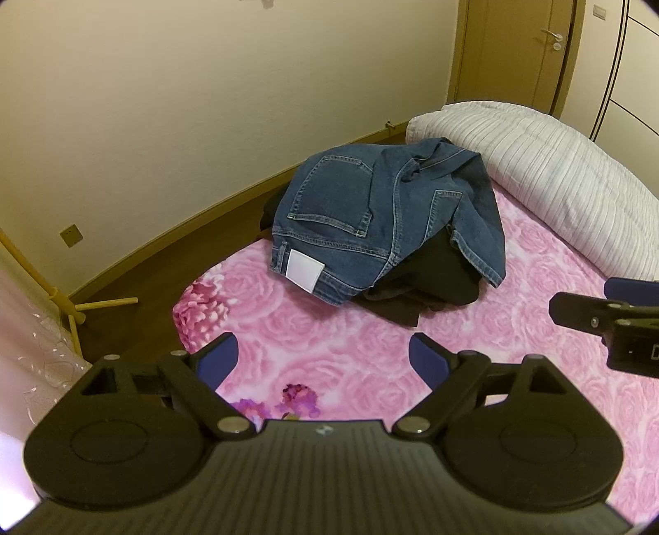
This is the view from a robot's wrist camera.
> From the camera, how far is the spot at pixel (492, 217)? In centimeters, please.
About 51.7 cm.
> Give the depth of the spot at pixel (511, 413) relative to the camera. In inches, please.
About 2.3 in.
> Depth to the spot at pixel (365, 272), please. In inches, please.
About 16.0 in.
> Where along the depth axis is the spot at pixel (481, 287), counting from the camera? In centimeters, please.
About 47.6 cm.
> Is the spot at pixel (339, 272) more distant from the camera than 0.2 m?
Yep.
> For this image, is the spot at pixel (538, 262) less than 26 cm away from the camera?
Nope.
